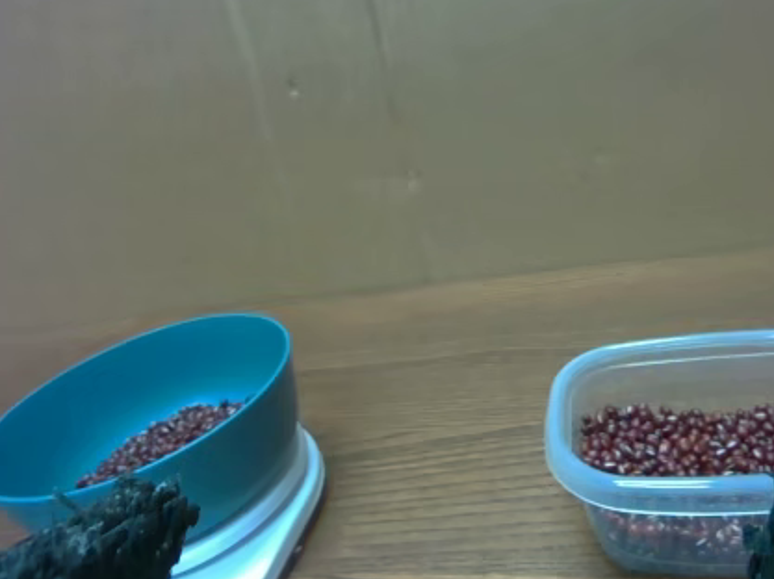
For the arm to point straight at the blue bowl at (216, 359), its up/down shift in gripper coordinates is 5.5 in down.
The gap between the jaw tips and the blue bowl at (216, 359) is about 14.3 in.
